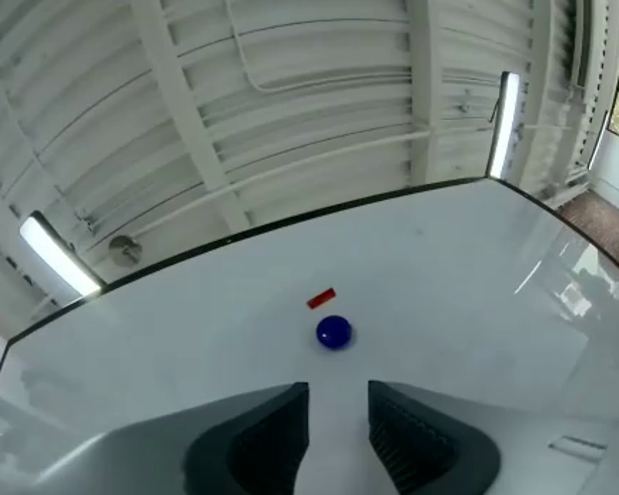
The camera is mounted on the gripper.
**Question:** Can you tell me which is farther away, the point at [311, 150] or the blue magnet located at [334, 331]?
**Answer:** the point at [311, 150]

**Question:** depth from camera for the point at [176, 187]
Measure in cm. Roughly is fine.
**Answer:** ~131 centimeters

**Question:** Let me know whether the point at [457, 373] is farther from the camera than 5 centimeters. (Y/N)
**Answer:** Y

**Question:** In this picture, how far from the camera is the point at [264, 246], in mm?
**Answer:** ~285 millimeters

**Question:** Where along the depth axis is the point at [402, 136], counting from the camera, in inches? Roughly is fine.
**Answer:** ~50 inches

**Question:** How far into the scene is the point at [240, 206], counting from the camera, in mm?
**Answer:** ~1494 millimeters

